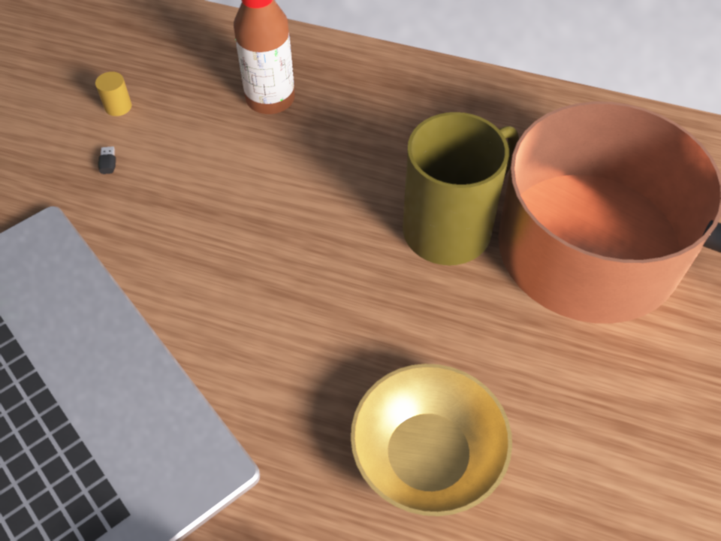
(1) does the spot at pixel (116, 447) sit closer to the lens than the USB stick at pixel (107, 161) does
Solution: yes
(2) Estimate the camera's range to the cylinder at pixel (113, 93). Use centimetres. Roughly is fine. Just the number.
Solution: 81
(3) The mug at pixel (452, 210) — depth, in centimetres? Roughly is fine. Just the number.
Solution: 66
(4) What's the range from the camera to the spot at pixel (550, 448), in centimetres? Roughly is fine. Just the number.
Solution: 63
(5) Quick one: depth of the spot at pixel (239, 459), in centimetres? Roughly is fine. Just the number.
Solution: 62
